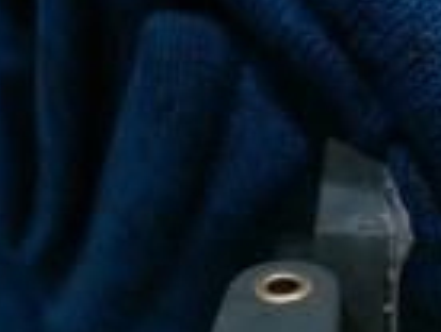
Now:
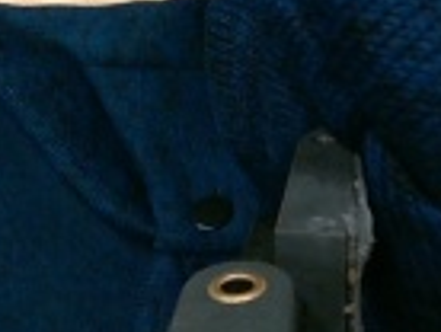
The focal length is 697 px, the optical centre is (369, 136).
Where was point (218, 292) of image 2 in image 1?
on the gripper
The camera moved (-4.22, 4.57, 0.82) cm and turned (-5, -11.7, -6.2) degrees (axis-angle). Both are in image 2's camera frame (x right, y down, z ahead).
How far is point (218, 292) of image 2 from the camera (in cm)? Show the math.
Match in image 1: it moves with the camera, so can't triangulate
Depth ≈ 7.1 cm
